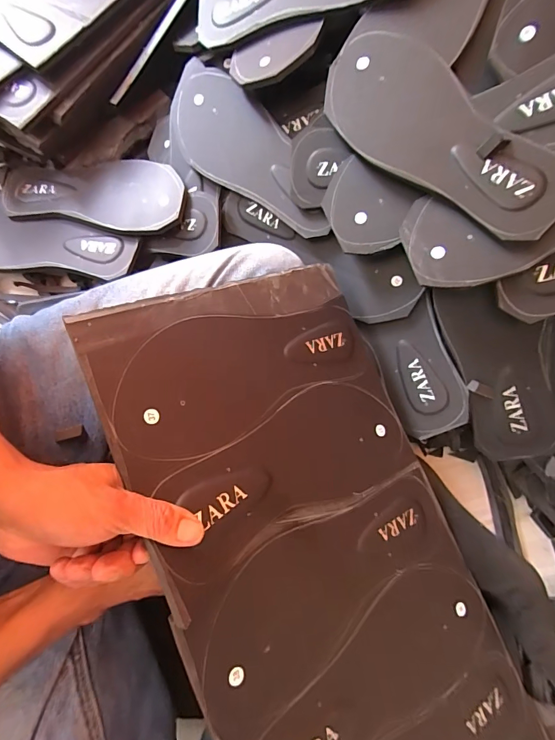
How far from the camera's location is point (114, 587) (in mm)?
278

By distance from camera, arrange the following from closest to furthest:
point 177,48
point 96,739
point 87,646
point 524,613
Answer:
point 96,739, point 87,646, point 524,613, point 177,48

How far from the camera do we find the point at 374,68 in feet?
1.163

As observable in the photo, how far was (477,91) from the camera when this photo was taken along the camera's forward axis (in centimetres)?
33.9

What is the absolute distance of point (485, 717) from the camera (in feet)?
1.152

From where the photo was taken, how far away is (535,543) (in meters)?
0.461

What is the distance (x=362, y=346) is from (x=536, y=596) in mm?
277

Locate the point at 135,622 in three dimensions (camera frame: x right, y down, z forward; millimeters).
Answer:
(-133, 234, 357)

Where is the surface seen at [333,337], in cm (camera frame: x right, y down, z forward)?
(5.2, -3.2, 36.7)

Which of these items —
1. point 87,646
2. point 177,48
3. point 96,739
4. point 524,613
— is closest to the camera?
point 96,739

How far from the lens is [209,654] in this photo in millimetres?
256

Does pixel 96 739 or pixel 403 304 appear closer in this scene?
pixel 96 739

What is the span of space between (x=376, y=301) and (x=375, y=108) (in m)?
0.185

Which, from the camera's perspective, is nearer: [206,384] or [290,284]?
[206,384]

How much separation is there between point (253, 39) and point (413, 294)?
0.328 metres

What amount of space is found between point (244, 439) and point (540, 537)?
388 mm

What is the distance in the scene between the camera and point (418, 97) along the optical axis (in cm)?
34.6

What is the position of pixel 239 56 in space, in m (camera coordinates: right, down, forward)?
(-0.042, -0.349, 0.410)

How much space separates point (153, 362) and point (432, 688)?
0.352 m

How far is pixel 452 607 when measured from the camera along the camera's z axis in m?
0.363

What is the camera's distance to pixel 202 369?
0.966ft

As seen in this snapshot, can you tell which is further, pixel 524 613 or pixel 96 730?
pixel 524 613

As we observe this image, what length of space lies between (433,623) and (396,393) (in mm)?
208
